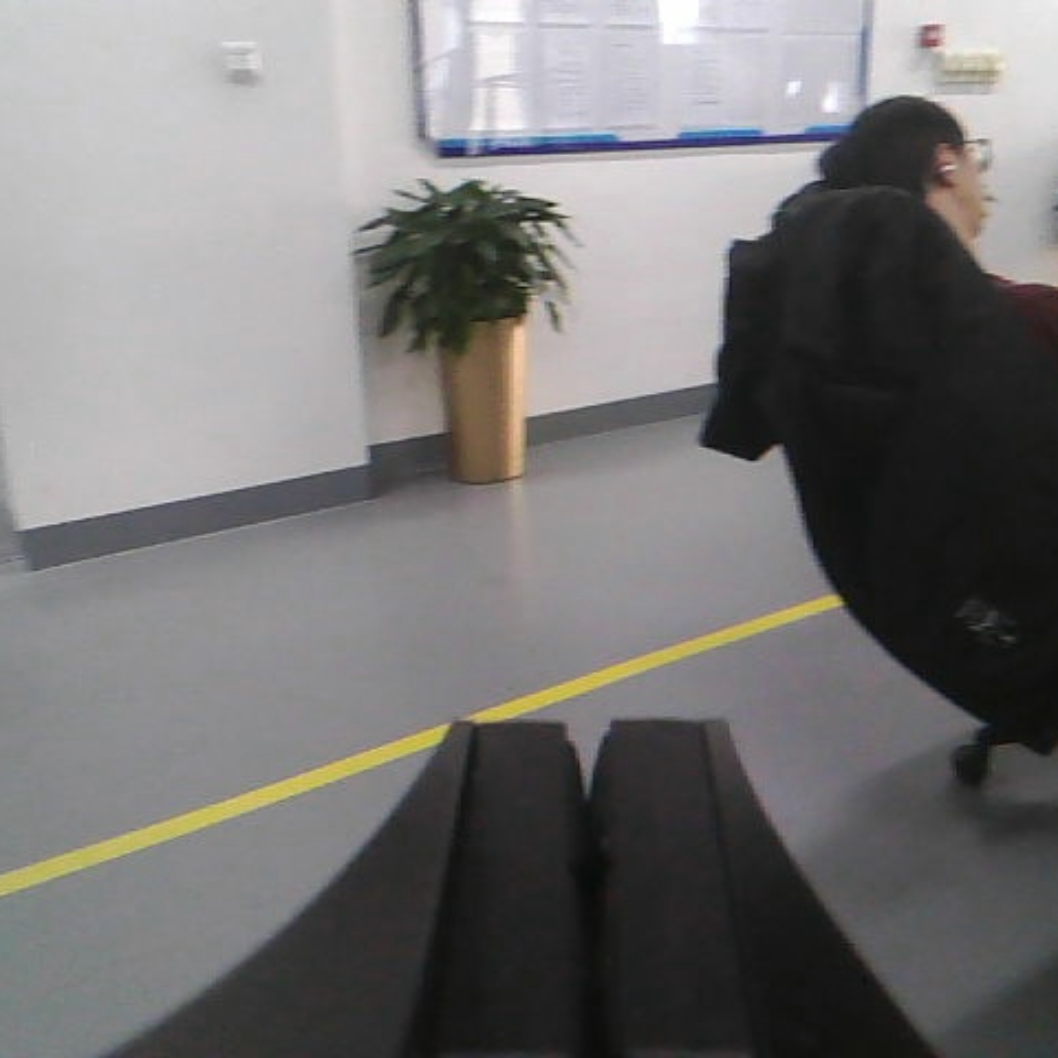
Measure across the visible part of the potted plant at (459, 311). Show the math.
Real size ~ 79.8 cm
Edges: (449, 431), (470, 181)
Size in pixels = sqrt((470 - 449)**2 + (431 - 181)**2) = 251 px
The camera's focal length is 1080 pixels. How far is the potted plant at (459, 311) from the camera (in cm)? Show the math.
Depth = focal length * real size / size in pixels = 1080 * 79.8 / 251 = 343.4 cm
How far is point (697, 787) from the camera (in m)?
0.098
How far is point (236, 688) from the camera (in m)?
2.166
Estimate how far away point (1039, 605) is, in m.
1.412
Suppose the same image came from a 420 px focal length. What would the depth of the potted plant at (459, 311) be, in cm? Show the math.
Depth = focal length * real size / size in pixels = 420 * 79.8 / 251 = 133.5 cm
